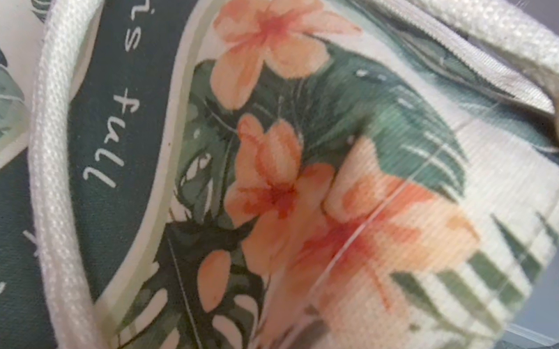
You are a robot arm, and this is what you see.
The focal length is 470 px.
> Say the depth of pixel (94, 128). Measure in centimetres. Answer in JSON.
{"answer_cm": 16.7}
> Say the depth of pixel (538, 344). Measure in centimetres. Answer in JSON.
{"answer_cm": 34.7}
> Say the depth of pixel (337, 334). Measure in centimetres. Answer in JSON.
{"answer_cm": 7.3}
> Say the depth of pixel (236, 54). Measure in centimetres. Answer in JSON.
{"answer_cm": 13.0}
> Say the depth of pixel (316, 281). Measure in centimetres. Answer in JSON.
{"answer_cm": 8.0}
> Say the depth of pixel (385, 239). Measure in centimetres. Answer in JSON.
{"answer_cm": 8.1}
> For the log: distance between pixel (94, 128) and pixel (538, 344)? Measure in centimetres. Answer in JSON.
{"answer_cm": 33.3}
